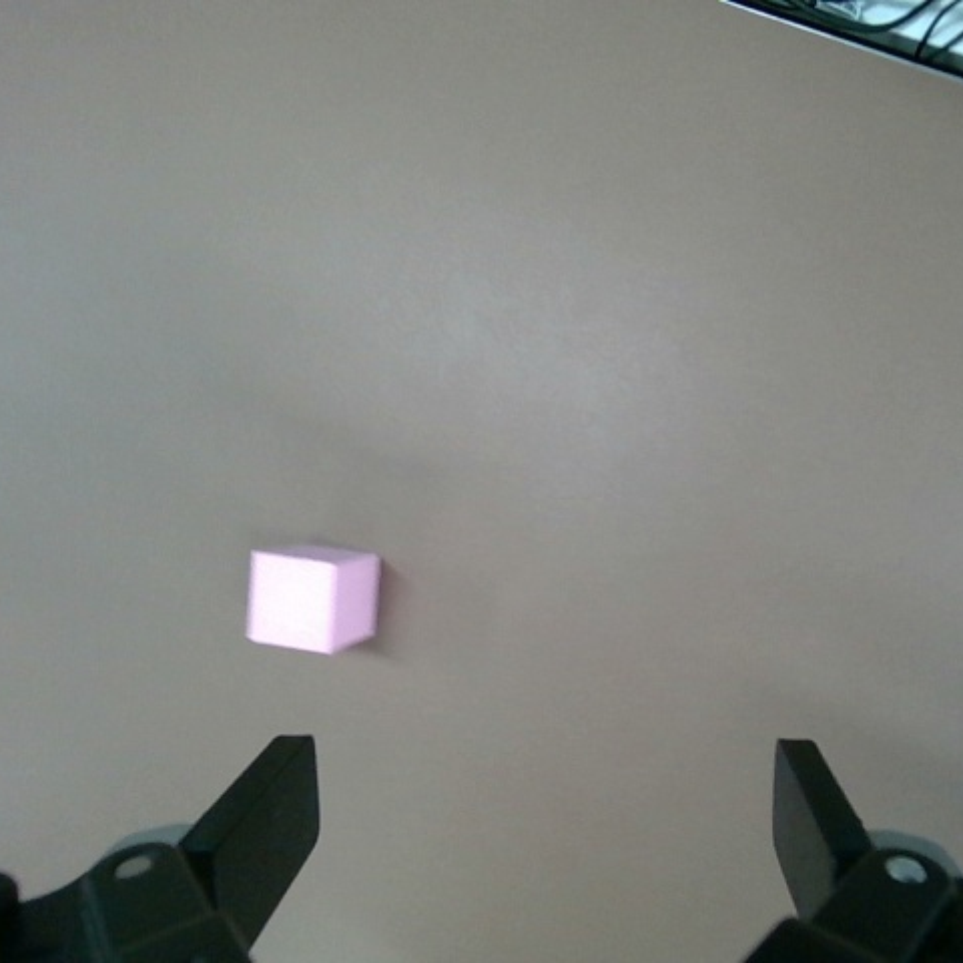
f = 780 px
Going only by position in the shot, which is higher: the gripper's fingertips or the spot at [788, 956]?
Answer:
The gripper's fingertips
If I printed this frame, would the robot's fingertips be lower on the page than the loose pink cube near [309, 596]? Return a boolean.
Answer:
True
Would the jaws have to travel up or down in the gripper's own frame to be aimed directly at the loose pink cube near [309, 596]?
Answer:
Down
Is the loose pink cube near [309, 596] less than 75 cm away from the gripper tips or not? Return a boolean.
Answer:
True
